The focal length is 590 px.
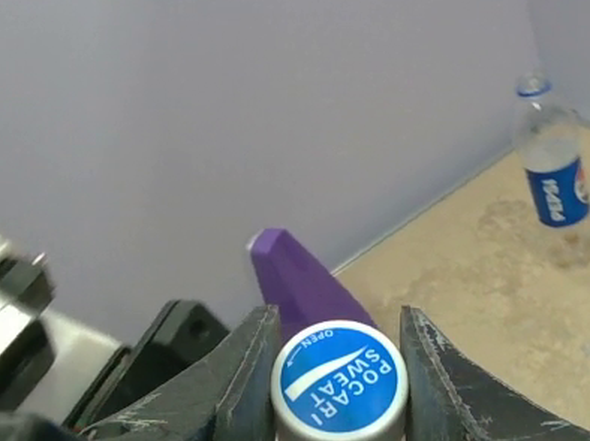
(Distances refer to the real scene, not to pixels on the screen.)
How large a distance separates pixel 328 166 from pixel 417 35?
0.714 feet

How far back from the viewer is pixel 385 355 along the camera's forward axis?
0.119 metres

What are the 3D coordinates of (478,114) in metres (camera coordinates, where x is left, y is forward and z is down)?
(-0.283, 0.895, -0.164)

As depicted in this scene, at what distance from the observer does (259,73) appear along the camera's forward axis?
75.4cm

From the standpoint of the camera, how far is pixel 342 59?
78.6 centimetres

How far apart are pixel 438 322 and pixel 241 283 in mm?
303

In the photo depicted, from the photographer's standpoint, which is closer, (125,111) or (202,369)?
(202,369)

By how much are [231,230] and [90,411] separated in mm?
614

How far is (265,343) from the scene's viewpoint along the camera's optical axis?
0.118 m

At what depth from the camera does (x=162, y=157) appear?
750 mm

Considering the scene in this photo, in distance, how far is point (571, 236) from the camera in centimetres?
67.9

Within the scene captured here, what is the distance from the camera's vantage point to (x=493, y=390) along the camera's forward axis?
0.291 feet

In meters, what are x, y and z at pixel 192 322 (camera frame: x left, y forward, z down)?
(0.038, 0.226, 0.039)

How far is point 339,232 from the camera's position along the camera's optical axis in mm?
884

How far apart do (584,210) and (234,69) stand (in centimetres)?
44.1

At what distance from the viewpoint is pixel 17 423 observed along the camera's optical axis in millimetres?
38

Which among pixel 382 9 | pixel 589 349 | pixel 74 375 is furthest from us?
pixel 382 9

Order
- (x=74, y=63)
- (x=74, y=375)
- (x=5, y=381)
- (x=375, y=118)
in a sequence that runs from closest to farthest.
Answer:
(x=5, y=381) < (x=74, y=375) < (x=74, y=63) < (x=375, y=118)

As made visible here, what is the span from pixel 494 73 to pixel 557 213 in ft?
1.174

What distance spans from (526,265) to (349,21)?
382 mm

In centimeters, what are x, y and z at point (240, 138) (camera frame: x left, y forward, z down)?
(6.9, 77.6, -10.5)

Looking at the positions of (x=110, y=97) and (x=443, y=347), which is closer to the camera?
(x=443, y=347)

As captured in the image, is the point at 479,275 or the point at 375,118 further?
the point at 375,118
